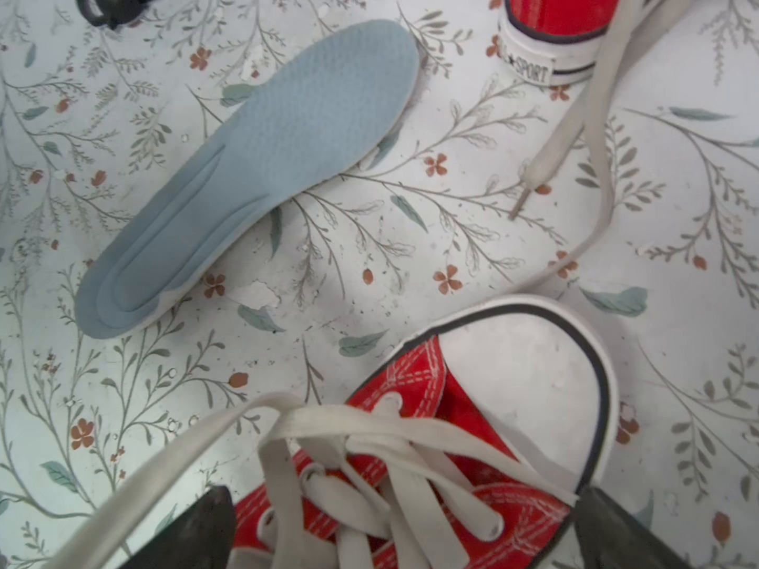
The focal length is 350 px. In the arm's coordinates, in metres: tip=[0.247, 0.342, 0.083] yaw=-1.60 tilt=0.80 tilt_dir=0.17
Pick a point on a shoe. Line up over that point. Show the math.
Shoe: pixel (482, 395)
Where the gripper would land: (422, 495)
Offset right in the image ≈ 0.021 m
Offset up in the image ≈ 0.035 m
Image right, in the arm's axes = (cos(yaw), sin(yaw)) = (cos(-1.60), sin(-1.60)) = (-0.029, -1.000)
Image up, in the arm's axes = (-sin(yaw), cos(yaw)) = (1.000, -0.029)
Move = offset right × image right + offset up × image up = 0.021 × (-0.029, -1.000) + 0.035 × (1.000, -0.029) = (0.034, -0.022) m
New position = tip + move = (0.247, 0.342) + (0.034, -0.022) = (0.281, 0.320) m
Distance to move = √(0.034² + (-0.022)²) = 0.040 m
Lined up before moving (within 0.02 m)? 0.040 ≥ 0.02, so no
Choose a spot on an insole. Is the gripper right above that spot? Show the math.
Insole: pixel (324, 110)
Where the gripper would land: (422, 495)
Offset right in the image ≈ -0.063 m
Offset up in the image ≈ 0.190 m
Image right, in the arm's axes = (cos(yaw), sin(yaw)) = (cos(-1.60), sin(-1.60)) = (-0.029, -1.000)
Image up, in the arm's axes = (-sin(yaw), cos(yaw)) = (1.000, -0.029)
Move = offset right × image right + offset up × image up = -0.063 × (-0.029, -1.000) + 0.190 × (1.000, -0.029) = (0.192, 0.057) m
New position = tip + move = (0.247, 0.342) + (0.192, 0.057) = (0.439, 0.399) m
Distance to move = √(0.192² + 0.057²) = 0.200 m
Lined up (within 0.02 m)? 0.200 ≥ 0.02, so no
